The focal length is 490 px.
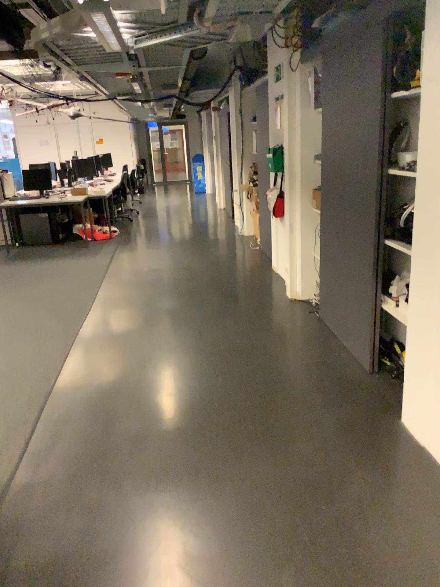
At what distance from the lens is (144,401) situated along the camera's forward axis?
2.93 meters

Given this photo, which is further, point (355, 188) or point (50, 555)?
point (355, 188)

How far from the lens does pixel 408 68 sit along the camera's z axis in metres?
2.42

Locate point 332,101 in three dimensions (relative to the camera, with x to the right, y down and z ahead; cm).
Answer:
(77, -127, 332)

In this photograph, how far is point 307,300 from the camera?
14.3 feet

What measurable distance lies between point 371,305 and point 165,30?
87.8 inches

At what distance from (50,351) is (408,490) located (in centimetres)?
268

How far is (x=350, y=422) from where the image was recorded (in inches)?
102

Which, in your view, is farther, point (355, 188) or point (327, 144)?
point (327, 144)

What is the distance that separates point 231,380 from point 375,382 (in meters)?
0.90

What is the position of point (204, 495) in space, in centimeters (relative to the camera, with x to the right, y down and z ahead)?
(-7, 91, 213)

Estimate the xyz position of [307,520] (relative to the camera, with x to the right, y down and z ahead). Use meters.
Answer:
(0.35, 0.94, 1.96)

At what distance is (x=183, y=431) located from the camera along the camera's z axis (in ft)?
8.56

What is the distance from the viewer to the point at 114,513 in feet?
6.72

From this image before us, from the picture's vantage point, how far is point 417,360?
2312mm

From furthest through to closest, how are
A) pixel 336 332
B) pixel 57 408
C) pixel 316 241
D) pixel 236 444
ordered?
pixel 316 241
pixel 336 332
pixel 57 408
pixel 236 444

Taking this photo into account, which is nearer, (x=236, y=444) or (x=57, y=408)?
(x=236, y=444)

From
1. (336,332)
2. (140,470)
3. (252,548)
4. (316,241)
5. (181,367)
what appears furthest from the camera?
(316,241)

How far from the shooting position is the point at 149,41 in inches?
127

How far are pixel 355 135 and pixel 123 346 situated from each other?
2220 mm

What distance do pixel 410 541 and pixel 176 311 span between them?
285cm

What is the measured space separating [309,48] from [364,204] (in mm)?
1660

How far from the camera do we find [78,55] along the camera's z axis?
375cm
